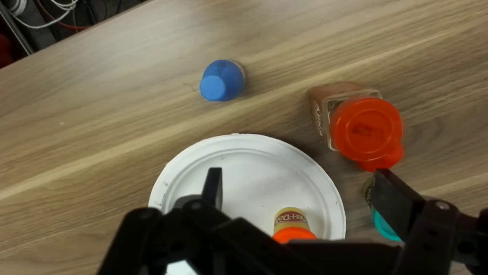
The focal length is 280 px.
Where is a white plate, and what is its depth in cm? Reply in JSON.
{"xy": [275, 178], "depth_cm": 31.0}
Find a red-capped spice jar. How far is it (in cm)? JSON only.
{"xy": [358, 124], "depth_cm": 18.1}
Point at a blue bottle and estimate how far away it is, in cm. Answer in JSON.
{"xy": [222, 81], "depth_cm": 17.6}
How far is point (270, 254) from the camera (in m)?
0.082
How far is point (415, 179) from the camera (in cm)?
30.2
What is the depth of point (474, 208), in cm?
30.8
